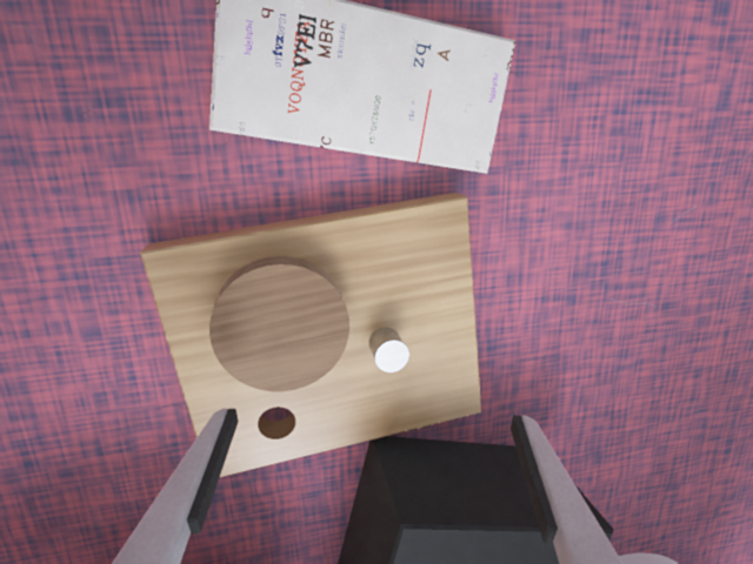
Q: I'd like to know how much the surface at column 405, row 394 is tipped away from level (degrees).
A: approx. 0°
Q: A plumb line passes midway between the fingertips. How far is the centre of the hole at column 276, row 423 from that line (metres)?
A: approx. 0.029 m
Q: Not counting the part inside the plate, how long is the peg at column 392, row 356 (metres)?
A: approx. 0.010 m
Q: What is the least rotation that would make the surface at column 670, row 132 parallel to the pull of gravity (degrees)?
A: approx. 90°
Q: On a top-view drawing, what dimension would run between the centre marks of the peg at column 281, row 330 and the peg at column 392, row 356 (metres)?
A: approx. 0.031 m
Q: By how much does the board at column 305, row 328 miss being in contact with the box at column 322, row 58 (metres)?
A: approx. 0.007 m
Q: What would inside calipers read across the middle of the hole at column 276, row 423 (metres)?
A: approx. 0.011 m
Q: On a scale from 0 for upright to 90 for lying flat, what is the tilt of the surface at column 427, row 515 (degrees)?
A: approx. 0°
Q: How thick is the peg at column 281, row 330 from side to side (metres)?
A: approx. 0.035 m
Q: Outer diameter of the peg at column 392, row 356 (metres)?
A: approx. 0.009 m
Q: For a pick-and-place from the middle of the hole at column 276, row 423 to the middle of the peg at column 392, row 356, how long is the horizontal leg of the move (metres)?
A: approx. 0.039 m
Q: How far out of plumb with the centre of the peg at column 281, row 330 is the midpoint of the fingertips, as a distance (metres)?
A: approx. 0.025 m
